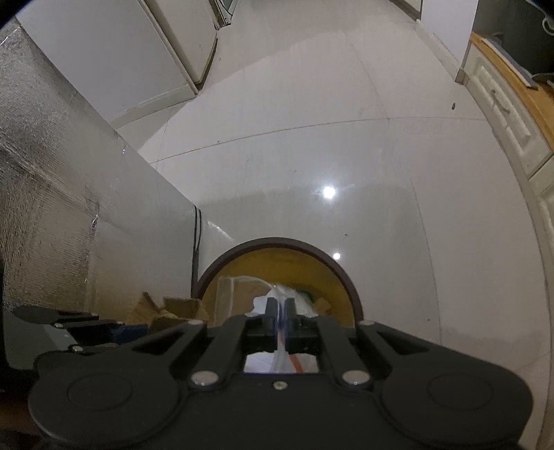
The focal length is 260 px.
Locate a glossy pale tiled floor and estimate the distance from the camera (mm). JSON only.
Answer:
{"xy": [346, 145], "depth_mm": 698}

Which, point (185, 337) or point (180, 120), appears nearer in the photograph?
point (185, 337)

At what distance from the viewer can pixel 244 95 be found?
0.851 meters

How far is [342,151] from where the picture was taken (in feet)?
2.278

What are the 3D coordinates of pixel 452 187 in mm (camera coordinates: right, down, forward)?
(470, -149, 599)

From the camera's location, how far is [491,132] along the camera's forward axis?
619 mm

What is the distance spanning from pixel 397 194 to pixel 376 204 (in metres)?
0.068

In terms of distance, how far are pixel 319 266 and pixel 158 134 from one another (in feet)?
2.906

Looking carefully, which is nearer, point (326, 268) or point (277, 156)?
point (326, 268)

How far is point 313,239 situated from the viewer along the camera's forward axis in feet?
2.074

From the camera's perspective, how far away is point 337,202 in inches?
25.62

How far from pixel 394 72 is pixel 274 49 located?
541mm

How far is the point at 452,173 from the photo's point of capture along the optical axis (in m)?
0.610

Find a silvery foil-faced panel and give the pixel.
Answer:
[52, 208]

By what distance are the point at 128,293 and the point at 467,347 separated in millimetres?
744

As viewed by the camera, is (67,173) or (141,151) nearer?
(67,173)

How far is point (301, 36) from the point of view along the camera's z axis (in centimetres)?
93.9

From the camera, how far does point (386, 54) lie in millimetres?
808

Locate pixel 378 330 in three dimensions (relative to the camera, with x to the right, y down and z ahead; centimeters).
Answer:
(3.3, 3.1, 8.2)
